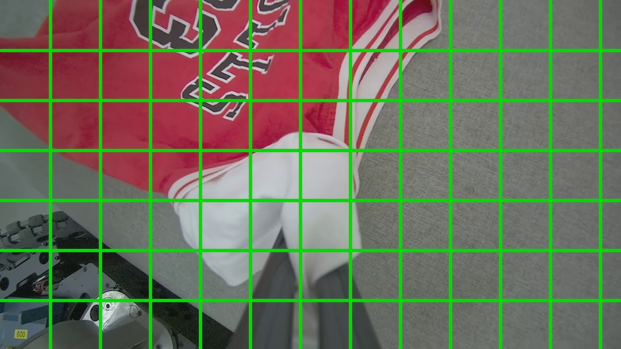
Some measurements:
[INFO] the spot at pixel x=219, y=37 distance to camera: 19.1 cm
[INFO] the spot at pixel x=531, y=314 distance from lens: 14.4 cm
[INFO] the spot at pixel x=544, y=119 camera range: 15.9 cm
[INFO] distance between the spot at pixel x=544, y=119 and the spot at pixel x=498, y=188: 6.1 cm
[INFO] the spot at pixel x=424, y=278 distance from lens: 15.4 cm
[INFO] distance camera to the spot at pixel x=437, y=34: 17.3 cm
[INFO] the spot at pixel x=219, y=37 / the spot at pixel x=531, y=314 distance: 29.7 cm
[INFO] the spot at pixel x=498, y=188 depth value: 15.4 cm
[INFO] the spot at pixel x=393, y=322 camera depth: 15.3 cm
